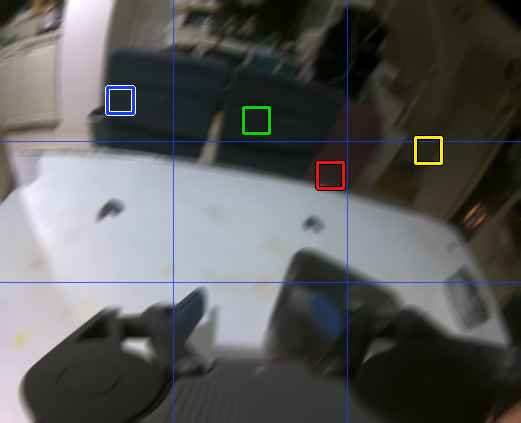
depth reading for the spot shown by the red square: 1.794 m
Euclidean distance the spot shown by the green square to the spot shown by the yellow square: 2.343 m
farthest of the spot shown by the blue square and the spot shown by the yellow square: The spot shown by the yellow square
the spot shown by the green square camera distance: 0.656 m
